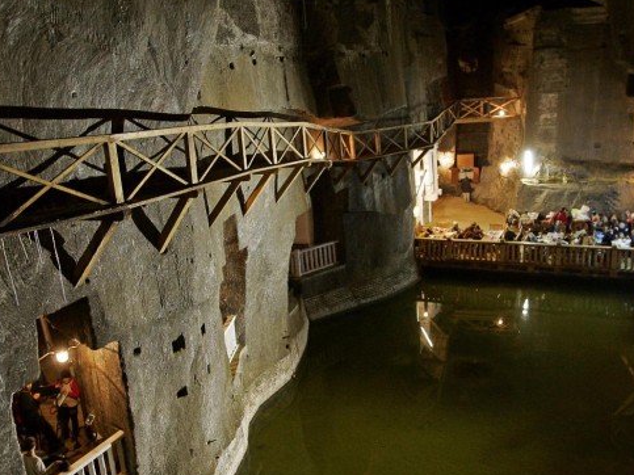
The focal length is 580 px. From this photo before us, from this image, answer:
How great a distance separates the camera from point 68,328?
21.5 feet

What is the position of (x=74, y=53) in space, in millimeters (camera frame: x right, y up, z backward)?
(-2530, 1918, -6086)

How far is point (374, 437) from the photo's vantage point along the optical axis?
10.4 m

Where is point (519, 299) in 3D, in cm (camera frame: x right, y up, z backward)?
(586, -181, -1664)

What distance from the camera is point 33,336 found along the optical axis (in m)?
5.62

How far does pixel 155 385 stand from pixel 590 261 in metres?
14.1

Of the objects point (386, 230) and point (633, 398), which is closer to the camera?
point (633, 398)

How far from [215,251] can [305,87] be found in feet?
23.0

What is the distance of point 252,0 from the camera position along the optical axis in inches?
465

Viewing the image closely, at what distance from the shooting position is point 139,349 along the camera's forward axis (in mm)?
7067

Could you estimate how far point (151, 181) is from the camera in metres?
7.17

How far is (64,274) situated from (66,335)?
44.7 inches

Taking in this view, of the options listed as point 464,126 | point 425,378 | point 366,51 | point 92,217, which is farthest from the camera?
point 464,126

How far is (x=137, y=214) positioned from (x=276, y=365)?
6328mm

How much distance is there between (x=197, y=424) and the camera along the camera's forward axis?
8228mm

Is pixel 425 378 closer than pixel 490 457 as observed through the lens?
No

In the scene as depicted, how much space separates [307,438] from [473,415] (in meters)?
3.16

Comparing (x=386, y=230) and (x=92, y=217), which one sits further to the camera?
(x=386, y=230)

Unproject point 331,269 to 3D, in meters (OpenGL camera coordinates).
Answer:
(0.40, -0.90, -15.93)

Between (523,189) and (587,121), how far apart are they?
10.5ft

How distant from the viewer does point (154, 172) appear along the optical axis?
664cm

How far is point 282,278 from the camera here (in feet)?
41.4

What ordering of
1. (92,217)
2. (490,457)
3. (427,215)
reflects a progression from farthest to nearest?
(427,215) → (490,457) → (92,217)
